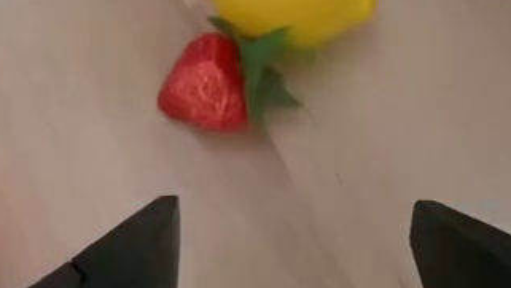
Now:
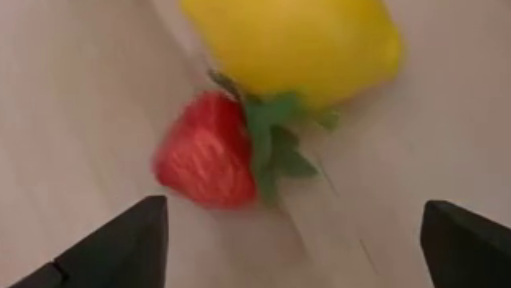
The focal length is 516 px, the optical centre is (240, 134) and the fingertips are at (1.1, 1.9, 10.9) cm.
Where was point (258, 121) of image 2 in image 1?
[250, 58]
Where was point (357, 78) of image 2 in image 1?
[336, 24]
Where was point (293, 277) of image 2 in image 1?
[281, 202]
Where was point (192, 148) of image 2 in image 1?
[195, 76]
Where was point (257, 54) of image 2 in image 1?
out of view
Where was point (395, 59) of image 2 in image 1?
[369, 9]
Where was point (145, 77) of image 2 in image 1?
[151, 20]
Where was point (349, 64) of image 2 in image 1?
[330, 12]
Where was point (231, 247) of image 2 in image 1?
[226, 169]
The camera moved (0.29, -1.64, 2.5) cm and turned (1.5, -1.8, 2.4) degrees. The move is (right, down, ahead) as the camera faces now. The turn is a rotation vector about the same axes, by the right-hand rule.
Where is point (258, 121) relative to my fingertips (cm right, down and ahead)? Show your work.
Match in image 1: (250, 58)
Lens distortion: small
Without the rotation = (250, 58) rotated by (-1.5, 1.8, -2.4) degrees = (263, 71)
Parallax in y = 71 - 121 = -50 px
Pixels from centre = 71 - 134 = -63 px
Depth = (focal length * move down - pixels from centre * move ahead) / parallax = (516 * (-1.64) - (-63) * 2.5) / (-50) = (-846.24 - (-157.5)) / (-50) = -688.74 / (-50) = 13.8 cm
Right of the camera = (x - centre x) * depth / focal length = (258 - 240) * 13.8 / 516 = 0.5 cm
Down from the camera = (y - centre y) * depth / focal length = (121 - 134) * 13.8 / 516 = -0.3 cm
Offset = (right, down, depth) - fingertips = (0.5, -0.3, 13.8) - (1.1, 1.9, 10.9) = (-0.6, -2.2, 2.9) cm
Between the fingers? no
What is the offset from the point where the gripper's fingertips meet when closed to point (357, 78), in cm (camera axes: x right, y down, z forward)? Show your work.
Match in image 1: (336, 24)
Lens distortion: small
Without the rotation = (336, 24) rotated by (-1.5, 1.8, -2.4) degrees = (348, 33)
Parallax in y = 33 - 78 = -45 px
Pixels from centre = 33 - 134 = -101 px
Depth = (focal length * move down - pixels from centre * move ahead) / parallax = (516 * (-1.64) - (-101) * 2.5) / (-45) = (-846.24 - (-252.5)) / (-45) = -593.74 / (-45) = 13.2 cm
Right of the camera = (x - centre x) * depth / focal length = (357 - 240) * 13.2 / 516 = 3.0 cm
Down from the camera = (y - centre y) * depth / focal length = (78 - 134) * 13.2 / 516 = -1.4 cm
Offset = (right, down, depth) - fingertips = (3.0, -1.4, 13.2) - (1.1, 1.9, 10.9) = (1.9, -3.3, 2.3) cm
Between the fingers? no
